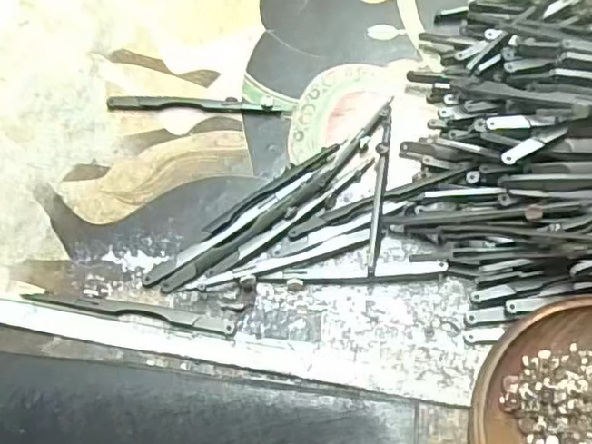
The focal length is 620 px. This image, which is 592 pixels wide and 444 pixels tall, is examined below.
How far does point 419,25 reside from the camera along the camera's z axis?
38.7cm

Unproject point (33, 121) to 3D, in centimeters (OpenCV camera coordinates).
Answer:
(-15.4, -5.9, 37.4)

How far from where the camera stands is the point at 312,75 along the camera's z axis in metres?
0.38

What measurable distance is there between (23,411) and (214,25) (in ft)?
0.83

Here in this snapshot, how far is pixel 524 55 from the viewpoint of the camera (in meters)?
0.30

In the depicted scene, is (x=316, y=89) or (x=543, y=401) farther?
(x=316, y=89)

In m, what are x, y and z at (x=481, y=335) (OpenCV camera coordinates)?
(0.086, 0.053, 0.285)

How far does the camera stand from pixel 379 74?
0.37 metres

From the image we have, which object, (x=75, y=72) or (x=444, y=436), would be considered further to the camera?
(x=75, y=72)

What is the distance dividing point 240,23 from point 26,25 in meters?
0.14

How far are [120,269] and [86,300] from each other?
2.3 centimetres

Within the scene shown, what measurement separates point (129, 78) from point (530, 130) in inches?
9.30

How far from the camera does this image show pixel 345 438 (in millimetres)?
260

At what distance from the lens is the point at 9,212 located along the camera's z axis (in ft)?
1.12

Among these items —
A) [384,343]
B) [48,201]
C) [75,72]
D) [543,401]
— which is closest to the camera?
[543,401]

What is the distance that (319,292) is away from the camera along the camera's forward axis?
1.000 ft

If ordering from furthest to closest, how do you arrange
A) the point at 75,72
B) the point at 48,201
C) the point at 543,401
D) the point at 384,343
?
1. the point at 75,72
2. the point at 48,201
3. the point at 384,343
4. the point at 543,401

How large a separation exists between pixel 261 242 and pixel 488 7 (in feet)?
0.66

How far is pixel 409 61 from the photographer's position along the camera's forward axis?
37.2cm

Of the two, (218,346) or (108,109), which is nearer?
(218,346)

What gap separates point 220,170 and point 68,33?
150 millimetres

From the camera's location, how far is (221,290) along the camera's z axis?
1.016 feet

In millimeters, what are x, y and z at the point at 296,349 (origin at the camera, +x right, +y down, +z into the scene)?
(0, 59, 291)
